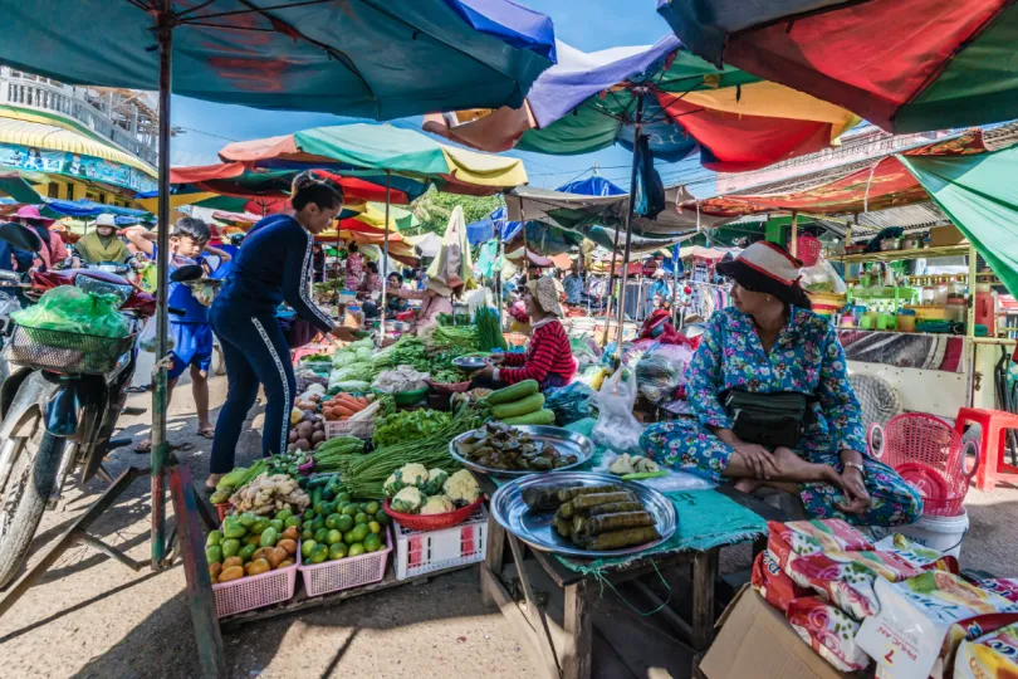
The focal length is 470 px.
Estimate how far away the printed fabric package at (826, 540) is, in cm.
137.9
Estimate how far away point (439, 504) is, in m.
2.46
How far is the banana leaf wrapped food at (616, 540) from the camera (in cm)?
160.6
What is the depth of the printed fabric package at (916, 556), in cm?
133.2
